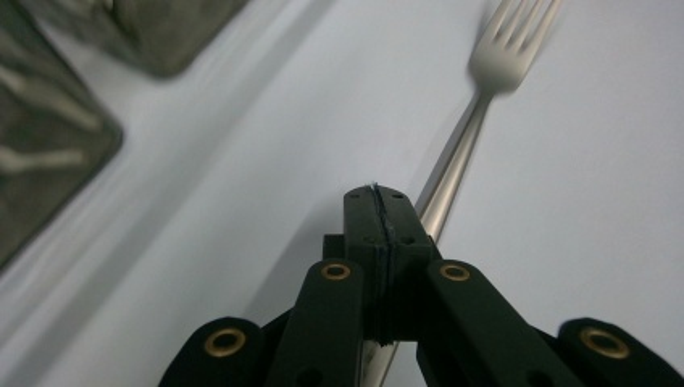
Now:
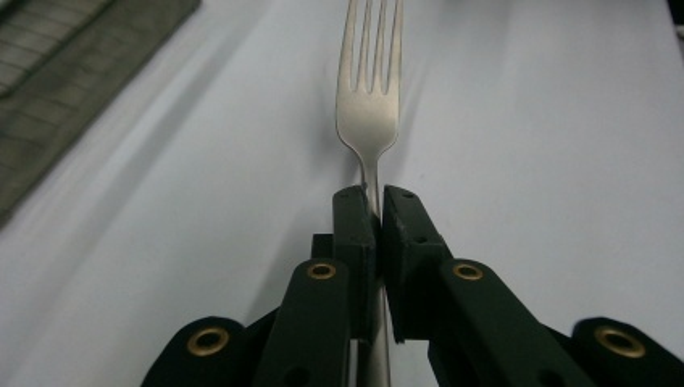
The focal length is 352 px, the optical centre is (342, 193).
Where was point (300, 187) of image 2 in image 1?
[436, 76]
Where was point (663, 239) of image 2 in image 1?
out of view
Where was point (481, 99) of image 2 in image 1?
[618, 21]
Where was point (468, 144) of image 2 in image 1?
[599, 62]
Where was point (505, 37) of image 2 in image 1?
out of view
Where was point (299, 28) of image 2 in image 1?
out of view
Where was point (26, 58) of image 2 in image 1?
out of view
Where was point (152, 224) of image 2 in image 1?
[305, 87]
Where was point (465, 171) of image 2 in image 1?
[593, 86]
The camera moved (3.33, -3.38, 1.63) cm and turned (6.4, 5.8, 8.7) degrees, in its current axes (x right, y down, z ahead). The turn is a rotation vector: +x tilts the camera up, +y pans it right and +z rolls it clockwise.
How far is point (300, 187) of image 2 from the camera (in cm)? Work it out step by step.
In image 1: (436, 76)
Lens distortion: small
With the camera's turn undone = (436, 76) rotated by (-6.4, -5.8, -8.7) degrees = (382, 110)
Disparity in x = 382 − 300 = 82 px
Pixels from centre = 382 − 342 = 40 px
Depth = (focal length × move right − pixels from centre × move ahead) ÷ disparity = (352 × 3.33 − 40 × 1.63) ÷ 82 = (1172.16 − 65.2) ÷ 82 = 1106.96 ÷ 82 = 13.5 cm
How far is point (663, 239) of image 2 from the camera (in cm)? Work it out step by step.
In image 1: out of view, so can't triangulate
Depth by eye ≈ 14.0 cm
